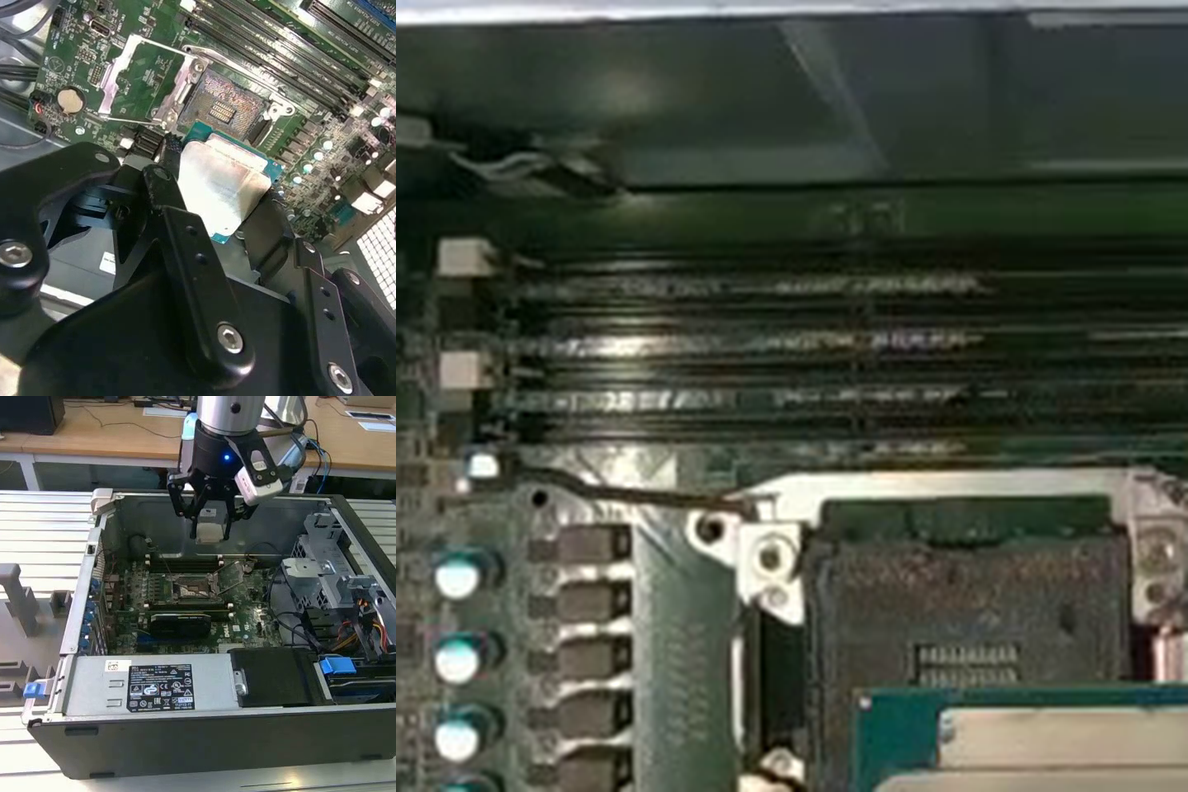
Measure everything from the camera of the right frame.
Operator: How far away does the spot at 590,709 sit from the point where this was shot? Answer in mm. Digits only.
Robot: 295
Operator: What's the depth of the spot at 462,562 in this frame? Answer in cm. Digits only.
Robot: 29.7
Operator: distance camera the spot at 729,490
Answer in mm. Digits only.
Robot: 297
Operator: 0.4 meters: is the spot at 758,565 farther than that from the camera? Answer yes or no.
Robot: No
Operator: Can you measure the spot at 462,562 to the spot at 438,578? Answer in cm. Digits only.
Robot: 0.7
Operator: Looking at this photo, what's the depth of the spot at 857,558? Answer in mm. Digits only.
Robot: 291
